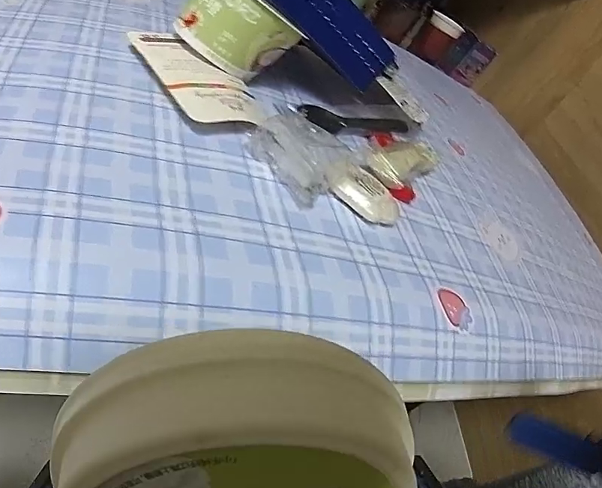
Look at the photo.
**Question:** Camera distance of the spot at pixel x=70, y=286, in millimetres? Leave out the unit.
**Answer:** 152

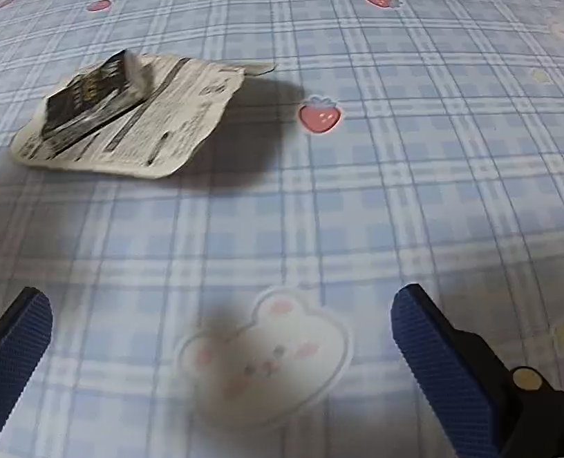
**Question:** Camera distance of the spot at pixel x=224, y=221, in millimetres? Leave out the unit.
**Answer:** 200

